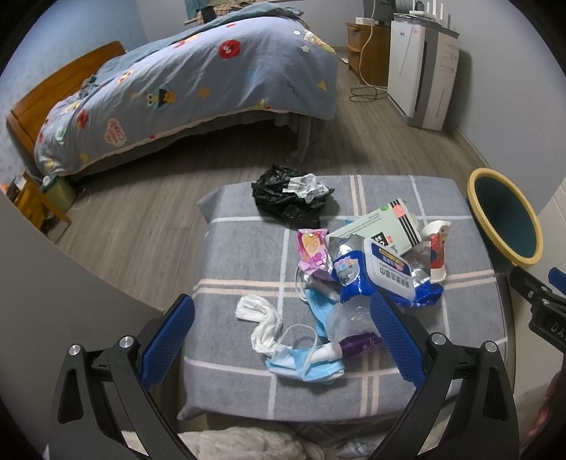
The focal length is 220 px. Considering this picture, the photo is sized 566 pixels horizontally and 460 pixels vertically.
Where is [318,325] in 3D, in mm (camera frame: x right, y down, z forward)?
(45, 117, 261)

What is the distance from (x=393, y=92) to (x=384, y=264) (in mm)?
1264

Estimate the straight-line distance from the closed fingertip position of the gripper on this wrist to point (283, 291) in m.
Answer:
0.177

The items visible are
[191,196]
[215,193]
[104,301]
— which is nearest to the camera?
[104,301]

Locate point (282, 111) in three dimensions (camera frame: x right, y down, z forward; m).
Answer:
(-0.004, -0.396, 0.630)

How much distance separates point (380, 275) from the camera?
0.682 feet

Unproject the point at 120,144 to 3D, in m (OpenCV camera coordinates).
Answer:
(-0.785, -0.428, 0.767)

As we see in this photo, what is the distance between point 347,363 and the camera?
0.767 feet

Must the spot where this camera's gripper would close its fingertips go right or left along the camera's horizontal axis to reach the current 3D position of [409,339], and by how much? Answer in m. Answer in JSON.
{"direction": "right", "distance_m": 0.049}

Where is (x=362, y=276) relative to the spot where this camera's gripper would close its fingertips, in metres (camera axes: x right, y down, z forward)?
(0.075, 0.006, 0.066)

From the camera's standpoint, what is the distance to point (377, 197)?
1.219ft

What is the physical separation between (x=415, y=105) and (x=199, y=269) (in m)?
1.145

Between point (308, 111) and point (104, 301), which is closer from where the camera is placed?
point (104, 301)

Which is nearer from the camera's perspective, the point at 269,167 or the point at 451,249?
the point at 451,249

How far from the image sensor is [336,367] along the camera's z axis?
209mm

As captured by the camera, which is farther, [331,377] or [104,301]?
[104,301]

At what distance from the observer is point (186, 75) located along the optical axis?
22.18 inches

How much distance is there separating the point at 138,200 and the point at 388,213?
0.972 meters

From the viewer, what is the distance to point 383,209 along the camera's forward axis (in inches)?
10.88

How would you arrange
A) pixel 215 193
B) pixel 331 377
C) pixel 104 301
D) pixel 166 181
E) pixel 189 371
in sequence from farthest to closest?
pixel 166 181, pixel 215 193, pixel 104 301, pixel 189 371, pixel 331 377

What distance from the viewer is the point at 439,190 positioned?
35.9 centimetres

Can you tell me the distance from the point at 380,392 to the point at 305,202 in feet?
0.973

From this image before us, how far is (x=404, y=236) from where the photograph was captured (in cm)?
26.6

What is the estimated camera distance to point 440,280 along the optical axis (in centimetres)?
21.3

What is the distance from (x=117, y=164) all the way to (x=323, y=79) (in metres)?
1.132

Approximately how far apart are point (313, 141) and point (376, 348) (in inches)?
32.73

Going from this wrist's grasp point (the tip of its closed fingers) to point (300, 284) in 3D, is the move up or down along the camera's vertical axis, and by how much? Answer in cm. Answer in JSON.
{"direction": "down", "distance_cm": 3.7}
